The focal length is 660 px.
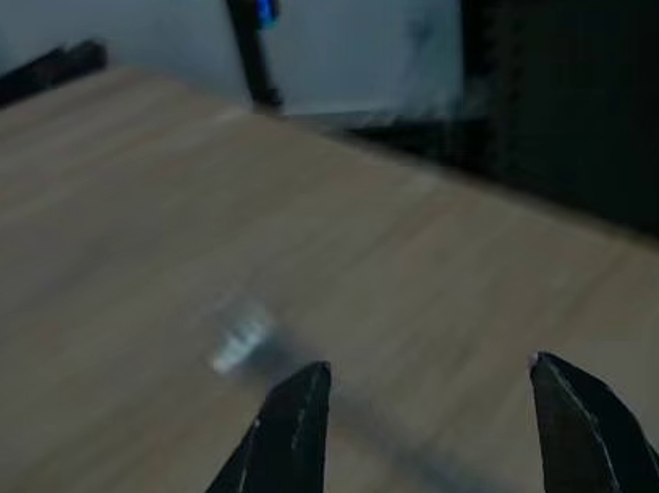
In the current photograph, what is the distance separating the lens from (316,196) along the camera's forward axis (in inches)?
13.26

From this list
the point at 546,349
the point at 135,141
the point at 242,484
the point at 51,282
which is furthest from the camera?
the point at 135,141

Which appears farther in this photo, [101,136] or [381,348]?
[101,136]

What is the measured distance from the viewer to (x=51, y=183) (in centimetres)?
41.7

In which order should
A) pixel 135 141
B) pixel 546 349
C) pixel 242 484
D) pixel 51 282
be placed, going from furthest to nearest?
pixel 135 141 > pixel 51 282 > pixel 546 349 > pixel 242 484

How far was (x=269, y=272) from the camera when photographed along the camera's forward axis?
288 mm

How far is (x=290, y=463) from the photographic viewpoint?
78 millimetres

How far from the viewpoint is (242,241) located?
315 millimetres

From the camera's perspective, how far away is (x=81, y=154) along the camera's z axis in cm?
44.4

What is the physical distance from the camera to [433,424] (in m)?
0.20

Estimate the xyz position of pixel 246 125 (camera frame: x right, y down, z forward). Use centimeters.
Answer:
(-5.1, -7.6, 42.8)

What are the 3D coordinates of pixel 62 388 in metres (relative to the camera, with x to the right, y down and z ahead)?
(-0.100, 0.054, 0.253)

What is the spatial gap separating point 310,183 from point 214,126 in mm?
118

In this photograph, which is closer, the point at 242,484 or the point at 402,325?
the point at 242,484

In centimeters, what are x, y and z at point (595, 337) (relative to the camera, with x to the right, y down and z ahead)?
(9.0, 3.1, 21.6)

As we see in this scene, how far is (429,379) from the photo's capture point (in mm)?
215

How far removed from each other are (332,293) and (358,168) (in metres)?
0.11

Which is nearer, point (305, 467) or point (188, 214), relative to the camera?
point (305, 467)

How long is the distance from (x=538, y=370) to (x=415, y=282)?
16.0cm

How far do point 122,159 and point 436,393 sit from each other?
0.947 ft

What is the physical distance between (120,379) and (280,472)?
189 millimetres

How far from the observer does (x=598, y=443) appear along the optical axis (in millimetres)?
77

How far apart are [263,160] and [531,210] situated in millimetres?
162
